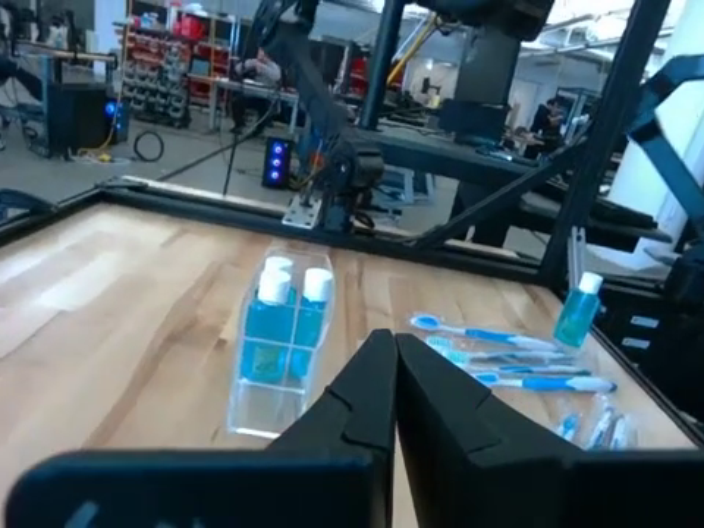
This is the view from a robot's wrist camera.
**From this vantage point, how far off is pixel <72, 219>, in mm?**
632

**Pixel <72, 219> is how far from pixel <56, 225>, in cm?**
3.2

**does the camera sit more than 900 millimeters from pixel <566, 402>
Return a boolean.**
false

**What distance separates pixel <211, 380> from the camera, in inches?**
15.3

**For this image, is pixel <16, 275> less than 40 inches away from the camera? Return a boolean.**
true

